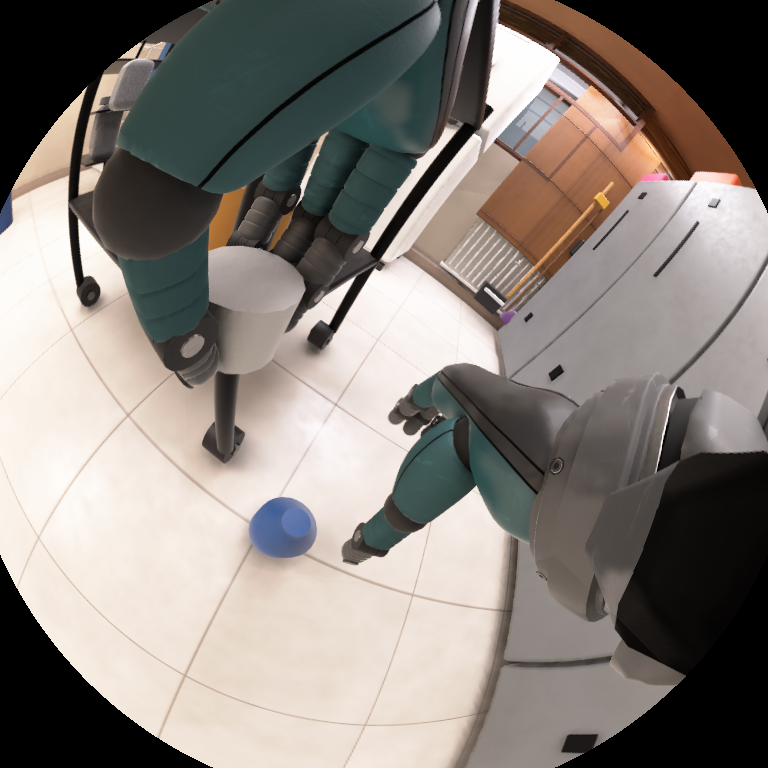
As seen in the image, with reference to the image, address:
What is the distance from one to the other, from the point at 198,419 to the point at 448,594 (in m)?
0.818

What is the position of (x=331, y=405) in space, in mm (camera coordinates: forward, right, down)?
(743, -157, 64)

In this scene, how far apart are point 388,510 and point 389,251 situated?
5.237 feet

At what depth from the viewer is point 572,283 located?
1208 millimetres

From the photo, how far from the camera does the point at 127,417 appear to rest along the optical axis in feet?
1.227

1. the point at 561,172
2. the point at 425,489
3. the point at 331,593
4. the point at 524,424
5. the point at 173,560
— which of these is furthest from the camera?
the point at 561,172

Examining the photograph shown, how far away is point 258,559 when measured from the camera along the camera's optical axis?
393mm

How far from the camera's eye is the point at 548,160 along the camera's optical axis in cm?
106.0

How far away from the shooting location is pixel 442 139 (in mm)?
908

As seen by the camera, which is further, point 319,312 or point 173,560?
point 319,312

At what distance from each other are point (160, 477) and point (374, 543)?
55.3cm

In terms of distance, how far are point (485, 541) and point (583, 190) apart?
2370 mm

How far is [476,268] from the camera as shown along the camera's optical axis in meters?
1.861

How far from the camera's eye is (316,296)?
9.4cm

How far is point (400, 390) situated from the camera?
3.121 feet

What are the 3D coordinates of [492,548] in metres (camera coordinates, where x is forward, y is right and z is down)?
(0.710, 0.385, 0.584)

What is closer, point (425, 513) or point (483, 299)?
point (425, 513)

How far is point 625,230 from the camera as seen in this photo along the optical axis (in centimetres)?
82.3

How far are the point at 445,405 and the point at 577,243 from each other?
2211 mm

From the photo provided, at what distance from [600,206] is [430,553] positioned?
233.3cm

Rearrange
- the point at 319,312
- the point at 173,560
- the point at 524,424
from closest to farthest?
the point at 524,424
the point at 173,560
the point at 319,312

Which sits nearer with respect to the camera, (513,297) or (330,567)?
(330,567)

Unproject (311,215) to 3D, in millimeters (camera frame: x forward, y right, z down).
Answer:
(87, -30, -71)
